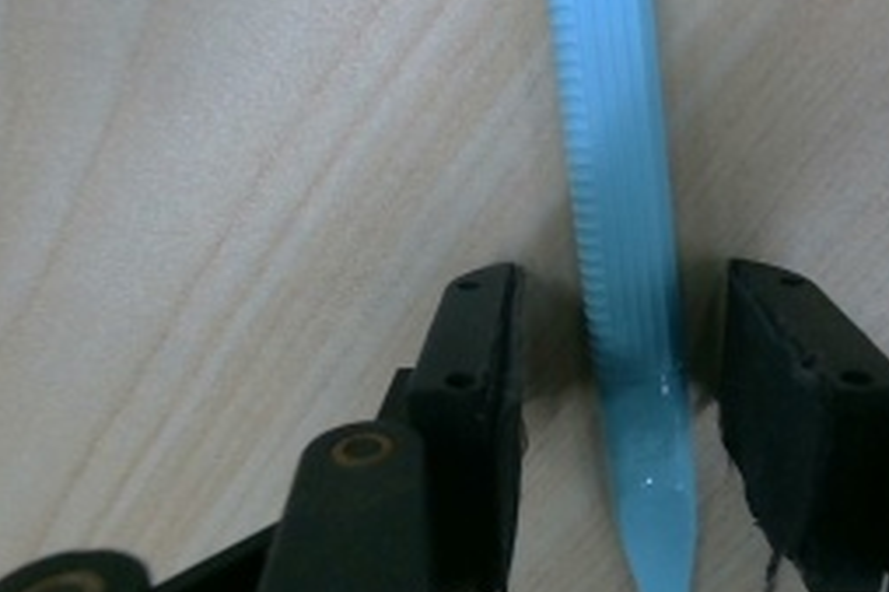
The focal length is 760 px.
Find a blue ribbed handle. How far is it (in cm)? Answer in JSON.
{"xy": [649, 373], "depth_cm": 10.9}
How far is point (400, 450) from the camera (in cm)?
6.7
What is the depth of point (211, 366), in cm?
11.6
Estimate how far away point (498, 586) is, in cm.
7.4
